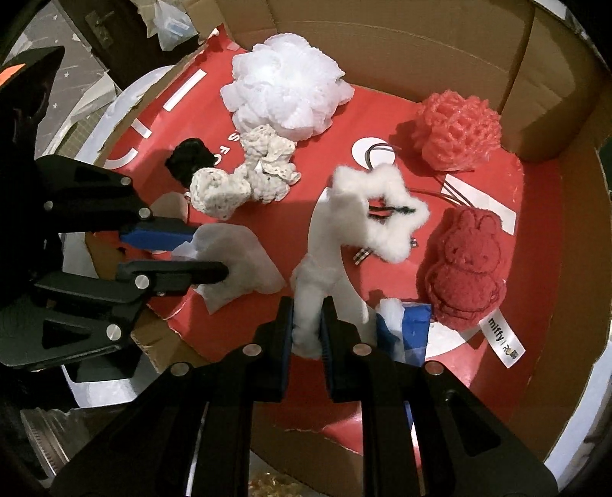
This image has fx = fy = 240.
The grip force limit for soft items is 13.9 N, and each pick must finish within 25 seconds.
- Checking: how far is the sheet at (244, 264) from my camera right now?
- 0.128 metres
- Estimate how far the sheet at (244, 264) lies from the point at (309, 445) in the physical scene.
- 0.107 metres
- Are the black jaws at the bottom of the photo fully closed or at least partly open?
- They are partly open, with a gap between the two jaws.
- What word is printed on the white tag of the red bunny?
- The tag has the word "miffy" printed on it.
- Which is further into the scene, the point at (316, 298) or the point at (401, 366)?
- the point at (316, 298)
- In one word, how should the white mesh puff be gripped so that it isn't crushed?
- Gently
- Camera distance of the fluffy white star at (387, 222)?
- 0.126 metres
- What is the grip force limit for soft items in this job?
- The grip force limit for soft items is 13.9 N.
